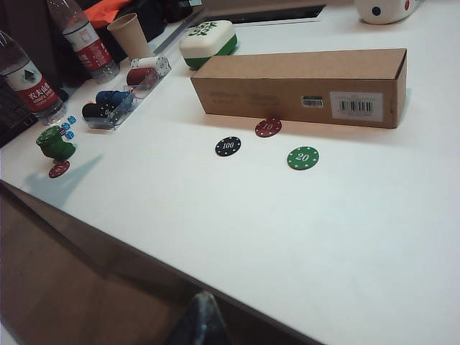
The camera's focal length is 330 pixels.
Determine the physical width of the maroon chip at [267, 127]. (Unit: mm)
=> 41 mm
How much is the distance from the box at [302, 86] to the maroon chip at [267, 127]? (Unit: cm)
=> 7.8 cm
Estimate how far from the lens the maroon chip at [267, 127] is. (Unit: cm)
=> 46.2 cm
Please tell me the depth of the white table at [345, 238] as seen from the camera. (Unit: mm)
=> 311 mm
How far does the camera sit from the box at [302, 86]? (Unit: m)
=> 0.409 m
